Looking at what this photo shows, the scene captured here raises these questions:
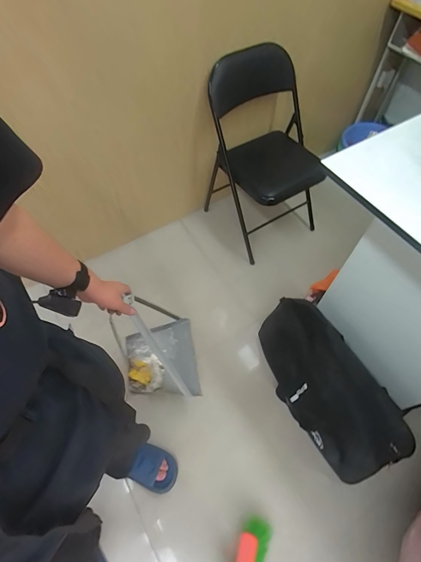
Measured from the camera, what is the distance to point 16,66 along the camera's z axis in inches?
40.06

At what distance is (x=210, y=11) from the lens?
0.966 meters

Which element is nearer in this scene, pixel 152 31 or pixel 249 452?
pixel 152 31

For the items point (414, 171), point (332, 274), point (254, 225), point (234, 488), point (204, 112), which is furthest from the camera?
point (254, 225)

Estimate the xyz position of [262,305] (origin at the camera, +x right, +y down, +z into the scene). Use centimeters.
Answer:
(24.8, 11.7, 151.9)

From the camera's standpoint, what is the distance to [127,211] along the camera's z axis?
5.317 feet

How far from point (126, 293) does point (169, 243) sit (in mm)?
870

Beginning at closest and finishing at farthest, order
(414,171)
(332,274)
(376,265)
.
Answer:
(414,171) → (376,265) → (332,274)

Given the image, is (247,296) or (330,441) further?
(247,296)

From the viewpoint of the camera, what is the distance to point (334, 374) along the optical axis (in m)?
1.034

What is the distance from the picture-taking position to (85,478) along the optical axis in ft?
1.328

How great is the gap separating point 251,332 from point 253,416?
0.359m

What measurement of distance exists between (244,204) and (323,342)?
973mm

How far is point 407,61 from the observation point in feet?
5.851

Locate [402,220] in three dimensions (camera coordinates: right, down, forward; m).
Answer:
(0.460, -0.144, 0.756)

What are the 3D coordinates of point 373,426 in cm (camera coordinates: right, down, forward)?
(48.3, 43.1, 93.4)

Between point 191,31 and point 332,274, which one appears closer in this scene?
point 191,31

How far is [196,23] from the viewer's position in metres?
1.005

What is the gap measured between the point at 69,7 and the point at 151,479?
1524mm

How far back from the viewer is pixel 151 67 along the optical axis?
44.79 inches

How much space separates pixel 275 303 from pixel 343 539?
2.854ft

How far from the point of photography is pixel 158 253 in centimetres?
155.9

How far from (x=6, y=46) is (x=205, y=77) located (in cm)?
69.7
